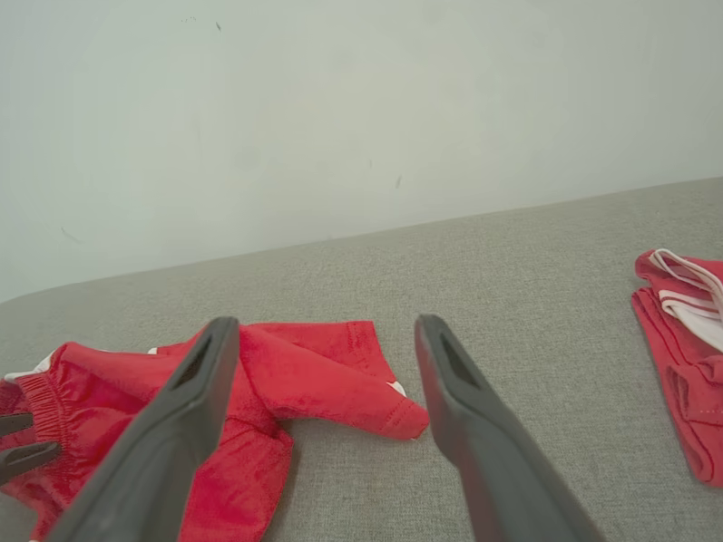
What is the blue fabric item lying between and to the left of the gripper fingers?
The fabric item there is red, not blue, and appears to be a crumpled garment.
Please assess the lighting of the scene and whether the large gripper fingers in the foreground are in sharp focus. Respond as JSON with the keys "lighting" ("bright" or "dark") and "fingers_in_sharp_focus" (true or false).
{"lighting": "bright", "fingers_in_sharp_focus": false}
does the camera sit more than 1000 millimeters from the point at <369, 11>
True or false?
false
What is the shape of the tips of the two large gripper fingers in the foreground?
Rounded, blunt ends
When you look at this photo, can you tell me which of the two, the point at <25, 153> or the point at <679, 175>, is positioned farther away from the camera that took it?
the point at <25, 153>
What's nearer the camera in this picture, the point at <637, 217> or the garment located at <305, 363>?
the garment located at <305, 363>
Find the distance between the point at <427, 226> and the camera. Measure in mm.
463 millimeters
